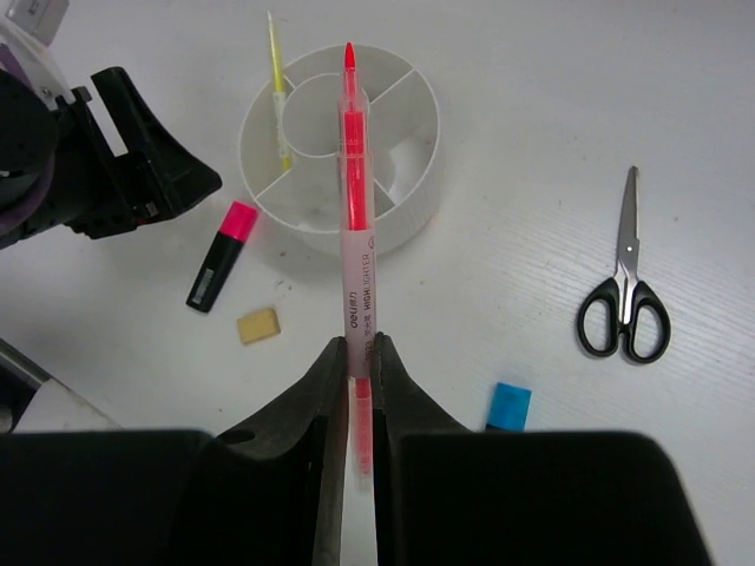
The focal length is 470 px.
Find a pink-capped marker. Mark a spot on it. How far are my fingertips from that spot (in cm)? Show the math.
Where the fingertips would meet: pixel (363, 346), depth ≈ 14.9 cm
Pink-capped marker: pixel (240, 221), depth ≈ 42.0 cm
Forward = object depth − fingertip depth = 42.0 − 14.9 = 27.1 cm
Right of the fingertips ≈ -12.1 cm
Down from the fingertips ≈ -7.8 cm
Total distance = √(forward² + right² + down²) = √(27.1² + (-12.1)² + (-7.8)²) = 30.7 cm
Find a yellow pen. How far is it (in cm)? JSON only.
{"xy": [278, 83], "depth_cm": 34.4}
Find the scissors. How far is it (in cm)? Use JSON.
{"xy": [622, 291], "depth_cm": 35.1}
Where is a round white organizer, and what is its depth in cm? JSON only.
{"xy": [300, 197], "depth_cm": 35.9}
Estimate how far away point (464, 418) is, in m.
0.359
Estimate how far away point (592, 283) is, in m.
0.362
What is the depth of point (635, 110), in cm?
38.4
